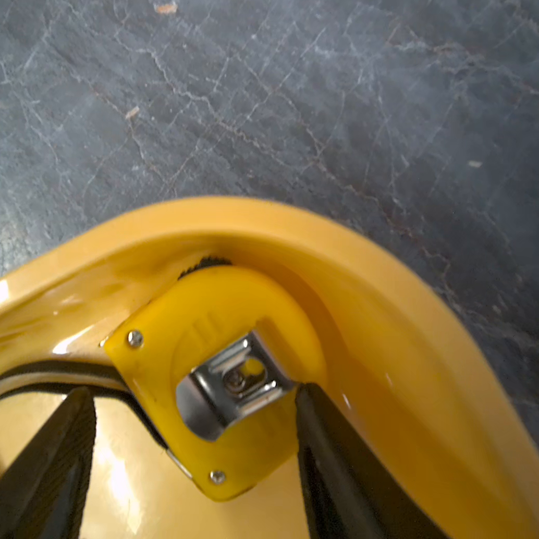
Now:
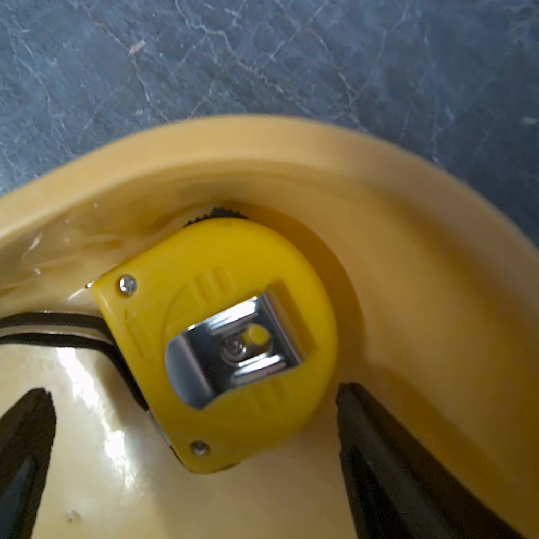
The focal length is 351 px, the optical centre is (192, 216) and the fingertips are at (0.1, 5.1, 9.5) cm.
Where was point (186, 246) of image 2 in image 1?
[182, 298]
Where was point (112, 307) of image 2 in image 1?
[123, 360]
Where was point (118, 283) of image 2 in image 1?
[127, 337]
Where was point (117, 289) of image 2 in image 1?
[126, 342]
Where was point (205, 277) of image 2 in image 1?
[202, 321]
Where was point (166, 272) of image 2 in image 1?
[167, 323]
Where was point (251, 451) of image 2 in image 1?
[263, 473]
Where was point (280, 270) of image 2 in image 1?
[265, 307]
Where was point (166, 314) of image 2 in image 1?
[172, 360]
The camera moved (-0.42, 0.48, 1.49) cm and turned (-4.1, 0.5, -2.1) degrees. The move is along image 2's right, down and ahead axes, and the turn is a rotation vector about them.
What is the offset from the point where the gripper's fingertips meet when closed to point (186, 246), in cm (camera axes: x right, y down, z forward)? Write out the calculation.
Same point in image 1: (182, 298)
Lens distortion: small, but non-square pixels can throw off triangulation
Depth by eye ≈ 8.8 cm
Right of the camera = (x − centre x) × depth / focal length = (186 − 192) × 8.8 / 351 = -0.2 cm
Down from the camera = (y − centre y) × depth / focal length = (246 − 216) × 8.8 / 351 = 0.8 cm
Offset = (right, down, depth) − fingertips = (-0.2, 0.8, 8.8) − (0.1, 5.1, 9.5) = (-0.3, -4.3, -0.7) cm
Between the fingers? no
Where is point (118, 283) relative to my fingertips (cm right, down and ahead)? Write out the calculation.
Same point in image 1: (127, 337)
Lens distortion: small, but non-square pixels can throw off triangulation
Depth by eye ≈ 9.2 cm
Right of the camera ≈ -1.9 cm
Down from the camera ≈ 1.6 cm
Offset = (right, down, depth) − fingertips = (-1.9, 1.6, 9.2) − (0.1, 5.1, 9.5) = (-2.0, -3.5, -0.3) cm
Between the fingers? no
